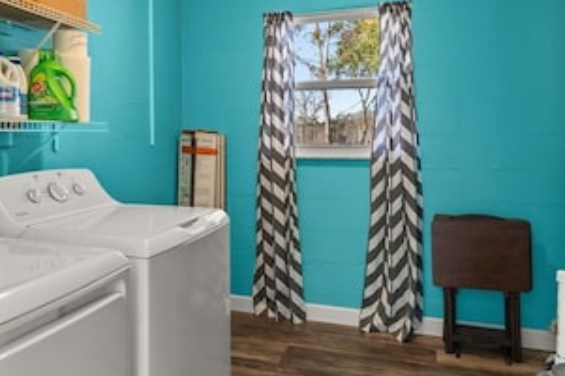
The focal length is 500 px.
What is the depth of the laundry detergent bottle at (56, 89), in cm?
180.5
